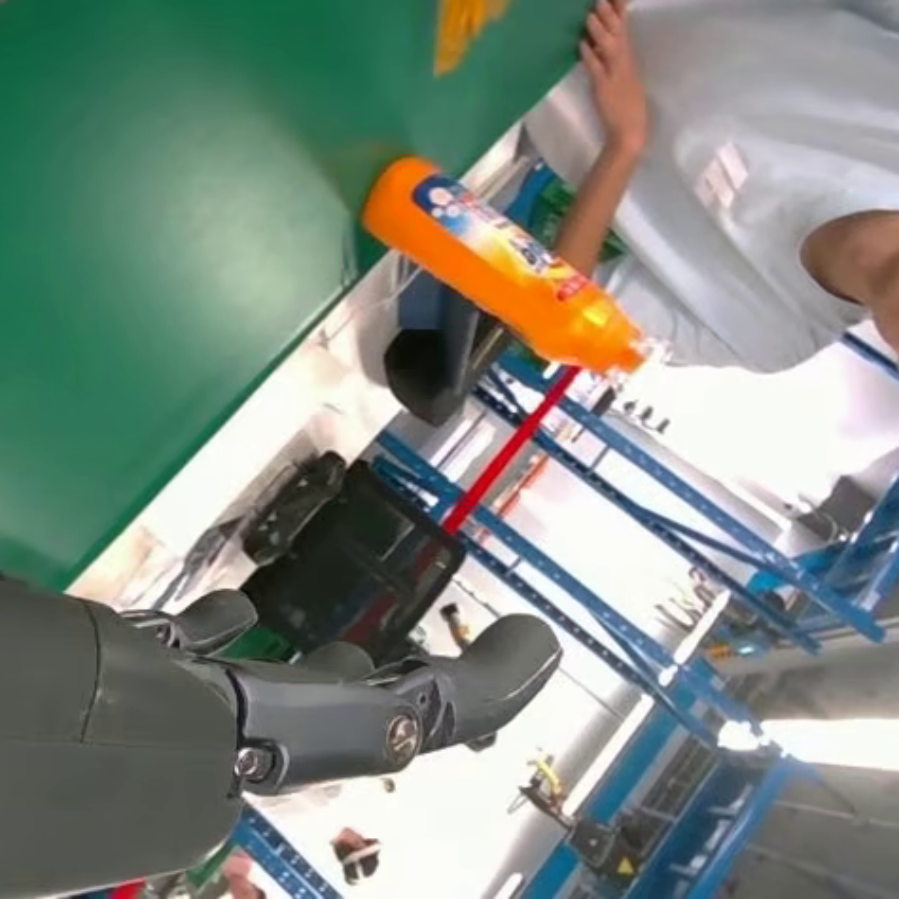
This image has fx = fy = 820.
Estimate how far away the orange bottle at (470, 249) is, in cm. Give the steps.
Actual size ≈ 27.3 cm
Edge pixels: (376, 181), (636, 368)
Size in the image = √((636 - 376)² + (368 - 181)²) = 320 px
Depth = focal length × actual size / size in the image = 820 × 27.3 / 320 = 70.0 cm
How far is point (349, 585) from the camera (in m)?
1.998
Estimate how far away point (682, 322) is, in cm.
103.4
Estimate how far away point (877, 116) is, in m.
0.802
